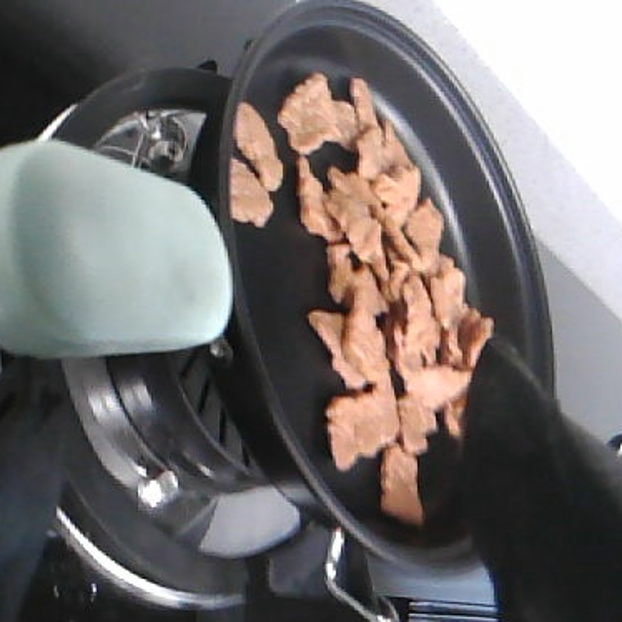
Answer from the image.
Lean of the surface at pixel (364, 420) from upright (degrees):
84°
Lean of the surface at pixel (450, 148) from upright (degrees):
24°
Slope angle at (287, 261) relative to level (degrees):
2°
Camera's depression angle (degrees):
37°
